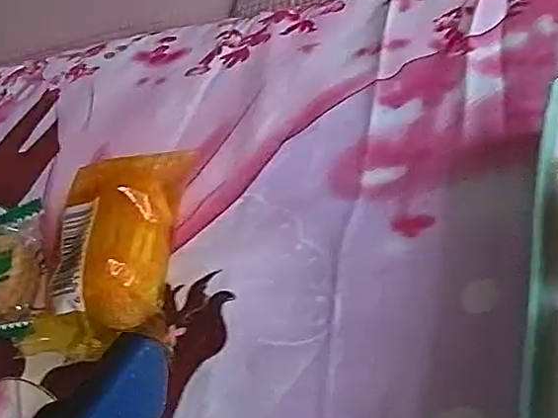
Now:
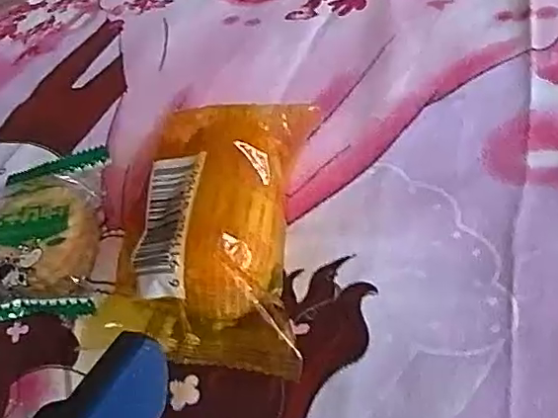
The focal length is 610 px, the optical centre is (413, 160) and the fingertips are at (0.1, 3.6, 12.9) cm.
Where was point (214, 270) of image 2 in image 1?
[106, 288]
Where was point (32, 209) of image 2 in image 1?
out of view
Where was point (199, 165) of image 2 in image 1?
[94, 208]
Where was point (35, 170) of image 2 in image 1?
out of view
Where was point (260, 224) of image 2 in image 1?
[142, 251]
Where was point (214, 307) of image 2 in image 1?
[109, 317]
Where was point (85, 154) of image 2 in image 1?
[26, 207]
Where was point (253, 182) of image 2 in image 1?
[135, 218]
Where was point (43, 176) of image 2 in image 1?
out of view
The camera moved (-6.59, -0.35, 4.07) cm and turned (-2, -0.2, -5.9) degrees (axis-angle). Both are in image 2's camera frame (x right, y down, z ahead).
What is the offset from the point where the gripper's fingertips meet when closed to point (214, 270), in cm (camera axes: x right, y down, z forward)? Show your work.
Match in image 1: (106, 288)
Lens distortion: too large to triangulate
Estimated depth ≈ 18.0 cm
Right of the camera ≈ -6.2 cm
Down from the camera ≈ 3.4 cm
Offset = (right, down, depth) - fingertips = (-6.2, 3.4, 18.0) - (0.1, 3.6, 12.9) = (-6.3, -0.2, 5.1) cm
Would closing now pinch that exact spot? no
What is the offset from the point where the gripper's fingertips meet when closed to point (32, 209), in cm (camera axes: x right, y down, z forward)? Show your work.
Match in image 1: out of view, so can't triangulate
Estimated depth ≈ 22.3 cm
Right of the camera ≈ -16.3 cm
Down from the camera ≈ 2.1 cm
Offset = (right, down, depth) - fingertips = (-16.3, 2.1, 22.3) - (0.1, 3.6, 12.9) = (-16.4, -1.5, 9.4) cm
Would closing now pinch that exact spot? no
